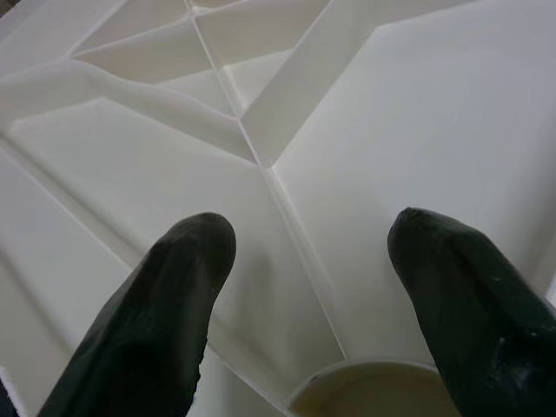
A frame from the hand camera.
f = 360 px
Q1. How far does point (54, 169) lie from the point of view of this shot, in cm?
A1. The depth is 21.9 centimetres.

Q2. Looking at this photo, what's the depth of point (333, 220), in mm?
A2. It's roughly 136 millimetres from the lens.

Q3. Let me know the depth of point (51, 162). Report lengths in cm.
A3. 22.4 centimetres from the camera.

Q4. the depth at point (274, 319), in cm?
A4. Somewhere near 12.8 centimetres.

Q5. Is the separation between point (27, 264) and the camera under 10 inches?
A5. yes

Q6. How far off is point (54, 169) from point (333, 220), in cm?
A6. It comes to 18.3 centimetres.

